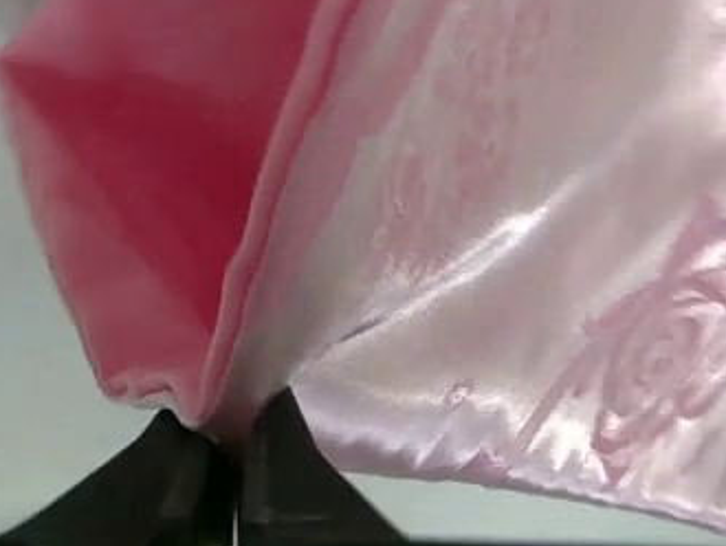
Estimate depth: the spot at pixel <454, 388>. Roughly is fine. Write numbers in words.
Answer: Twenty-eight centimetres
Estimate depth: the spot at pixel <265, 157>. Roughly is fine. Write numbers in words.
Answer: Nineteen centimetres
Estimate depth: the spot at pixel <100, 489>. Roughly is fine. Write numbers in words.
Answer: Nine centimetres
Estimate depth: the spot at pixel <641, 514>. Roughly is fine. Write numbers in words.
Answer: Thirty-eight centimetres
Estimate depth: the spot at pixel <476, 278>. Roughly is fine. Write numbers in words.
Answer: Twenty-six centimetres
Estimate depth: the spot at pixel <243, 179>. Roughly is fine. Write numbers in words.
Answer: Nineteen centimetres
Where along the depth axis is the spot at pixel <203, 164>, counting from the camera? Roughly is fine. Write numbers in words.
Answer: Nineteen centimetres
